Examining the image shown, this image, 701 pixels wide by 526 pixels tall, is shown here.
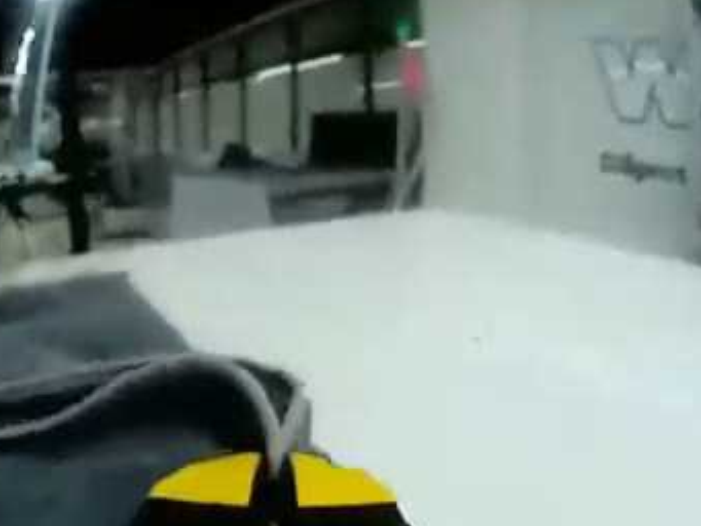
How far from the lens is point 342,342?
334 millimetres

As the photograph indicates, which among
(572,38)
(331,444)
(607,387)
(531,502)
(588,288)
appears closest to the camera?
(531,502)

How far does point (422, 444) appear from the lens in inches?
8.45

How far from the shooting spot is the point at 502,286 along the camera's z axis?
0.49 metres

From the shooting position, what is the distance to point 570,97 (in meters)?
2.17

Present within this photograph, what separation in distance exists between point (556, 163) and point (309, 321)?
2398mm

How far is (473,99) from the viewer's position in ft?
8.00

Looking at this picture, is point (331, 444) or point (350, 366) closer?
point (331, 444)

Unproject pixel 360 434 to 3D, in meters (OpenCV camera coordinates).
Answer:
(0.008, 0.091, 0.221)

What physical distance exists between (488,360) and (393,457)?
0.14m

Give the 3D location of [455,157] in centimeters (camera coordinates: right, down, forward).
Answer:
(66.3, -64.0, 259.4)

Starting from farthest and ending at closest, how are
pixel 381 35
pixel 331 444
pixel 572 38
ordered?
pixel 381 35 > pixel 572 38 > pixel 331 444

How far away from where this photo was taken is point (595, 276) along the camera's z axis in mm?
554

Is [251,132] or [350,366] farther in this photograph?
[251,132]

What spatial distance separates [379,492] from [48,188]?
1.883 ft

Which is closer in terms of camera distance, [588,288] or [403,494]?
[403,494]

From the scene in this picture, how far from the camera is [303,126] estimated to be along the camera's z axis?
4282mm

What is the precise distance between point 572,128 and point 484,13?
0.85 metres

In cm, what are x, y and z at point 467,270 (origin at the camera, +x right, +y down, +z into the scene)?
(15.4, 1.0, 55.5)

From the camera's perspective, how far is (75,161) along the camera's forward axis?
1.842 ft

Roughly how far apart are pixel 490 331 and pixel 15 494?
35.5 centimetres

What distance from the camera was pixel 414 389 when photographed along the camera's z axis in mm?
271

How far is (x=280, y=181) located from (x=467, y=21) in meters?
1.54
